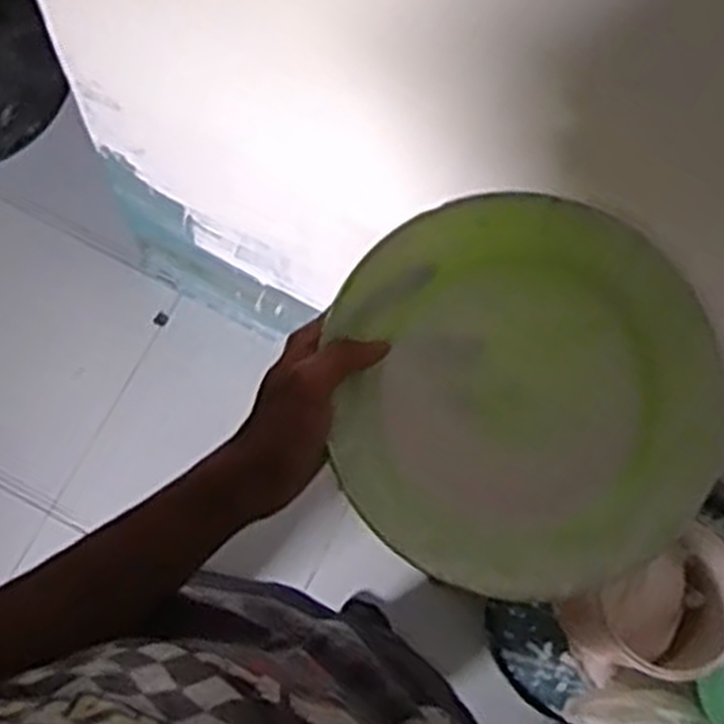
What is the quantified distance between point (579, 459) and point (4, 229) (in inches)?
52.82

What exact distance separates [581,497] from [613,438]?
3.7 cm

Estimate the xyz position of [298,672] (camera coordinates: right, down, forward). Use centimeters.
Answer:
(-2.8, 13.7, 42.7)

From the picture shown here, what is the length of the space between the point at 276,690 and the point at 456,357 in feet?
0.743

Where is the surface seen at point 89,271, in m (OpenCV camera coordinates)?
(-0.468, -0.155, 1.609)

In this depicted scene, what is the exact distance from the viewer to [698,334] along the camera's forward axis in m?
0.531

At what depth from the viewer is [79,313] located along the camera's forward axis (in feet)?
5.279

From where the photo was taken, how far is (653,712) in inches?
42.80

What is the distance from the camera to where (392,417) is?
21.39 inches

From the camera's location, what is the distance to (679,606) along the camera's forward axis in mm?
1080

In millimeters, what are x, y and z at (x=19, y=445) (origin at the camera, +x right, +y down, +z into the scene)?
(-574, 140, 1587)

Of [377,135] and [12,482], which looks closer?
[377,135]

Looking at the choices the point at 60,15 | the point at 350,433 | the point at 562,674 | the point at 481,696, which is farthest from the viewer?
the point at 481,696

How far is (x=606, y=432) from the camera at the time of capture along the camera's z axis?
0.539 m

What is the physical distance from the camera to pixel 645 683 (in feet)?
3.749

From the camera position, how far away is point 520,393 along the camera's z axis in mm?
549

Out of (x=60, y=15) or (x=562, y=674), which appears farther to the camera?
(x=562, y=674)

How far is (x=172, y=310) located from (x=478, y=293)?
111.6 cm

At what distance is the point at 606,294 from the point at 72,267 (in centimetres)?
124.9

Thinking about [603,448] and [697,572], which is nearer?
[603,448]

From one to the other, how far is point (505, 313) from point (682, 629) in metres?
0.674

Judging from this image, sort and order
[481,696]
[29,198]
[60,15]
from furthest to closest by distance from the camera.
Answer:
1. [29,198]
2. [481,696]
3. [60,15]

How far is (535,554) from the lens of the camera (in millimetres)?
529
